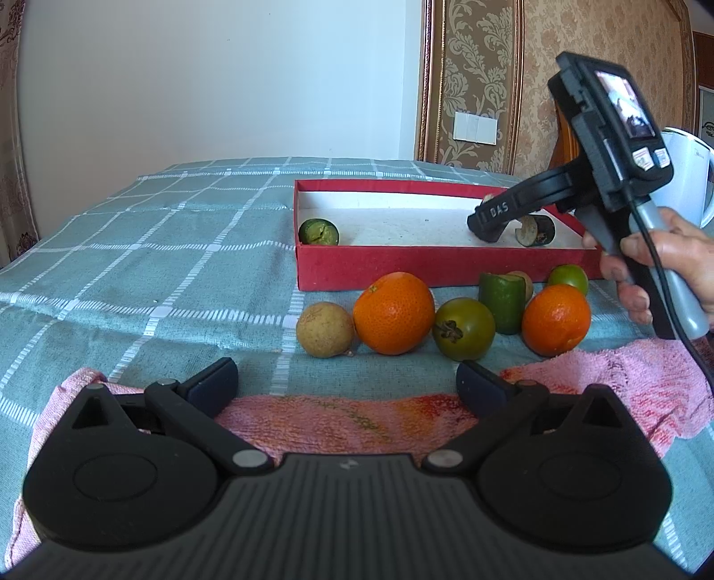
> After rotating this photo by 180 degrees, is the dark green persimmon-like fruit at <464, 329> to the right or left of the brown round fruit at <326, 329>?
left
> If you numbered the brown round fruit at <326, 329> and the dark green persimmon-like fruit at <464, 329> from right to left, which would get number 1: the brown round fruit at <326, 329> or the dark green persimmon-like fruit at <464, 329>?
the dark green persimmon-like fruit
